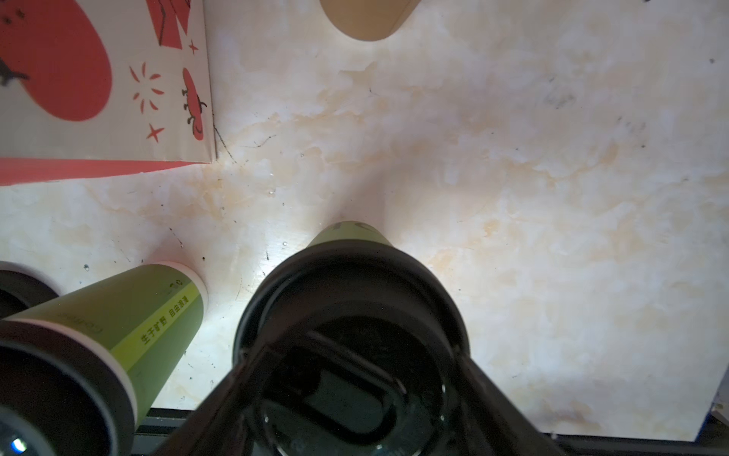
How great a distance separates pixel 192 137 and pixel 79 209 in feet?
0.39

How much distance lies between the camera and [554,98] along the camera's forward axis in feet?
0.66

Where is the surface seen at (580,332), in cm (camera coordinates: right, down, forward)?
(21.7, 10.4, 24.4)

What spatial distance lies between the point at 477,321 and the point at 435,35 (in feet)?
0.74

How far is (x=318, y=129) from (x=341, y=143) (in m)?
0.02

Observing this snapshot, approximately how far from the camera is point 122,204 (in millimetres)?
194

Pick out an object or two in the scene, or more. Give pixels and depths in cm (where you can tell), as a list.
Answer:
- green cup (130, 315): 13.6 cm
- black lid (355, 284)

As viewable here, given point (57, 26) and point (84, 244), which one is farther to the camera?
point (84, 244)

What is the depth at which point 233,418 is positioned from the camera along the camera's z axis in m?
0.07

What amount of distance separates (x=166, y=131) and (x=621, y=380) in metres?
0.44

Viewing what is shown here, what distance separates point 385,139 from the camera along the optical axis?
19.8 cm

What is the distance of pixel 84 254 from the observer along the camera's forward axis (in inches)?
7.82

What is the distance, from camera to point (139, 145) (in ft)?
0.39

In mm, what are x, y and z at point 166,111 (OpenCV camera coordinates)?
(-99, -51, 134)

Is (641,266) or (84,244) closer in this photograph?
(84,244)

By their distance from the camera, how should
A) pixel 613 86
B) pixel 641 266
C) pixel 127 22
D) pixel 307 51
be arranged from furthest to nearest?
pixel 641 266, pixel 613 86, pixel 307 51, pixel 127 22

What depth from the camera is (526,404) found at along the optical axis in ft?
0.84

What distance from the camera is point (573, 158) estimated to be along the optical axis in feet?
0.69
